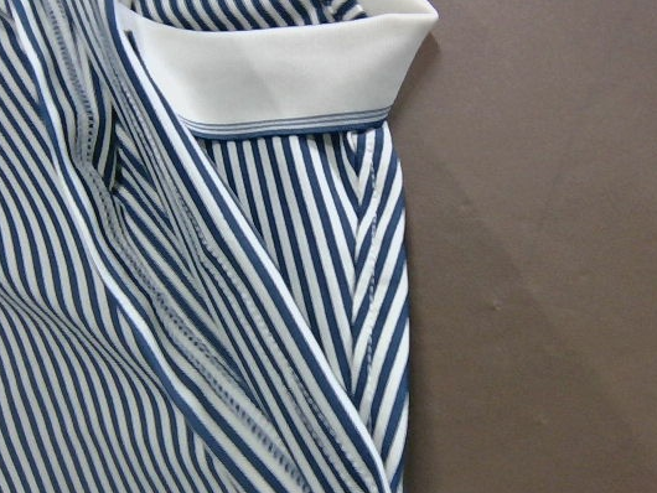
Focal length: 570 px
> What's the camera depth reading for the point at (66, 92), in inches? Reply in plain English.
It's 8 inches away.
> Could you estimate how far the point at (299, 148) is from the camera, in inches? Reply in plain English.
Approximately 8 inches.
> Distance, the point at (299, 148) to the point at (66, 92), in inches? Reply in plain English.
About 4 inches apart.
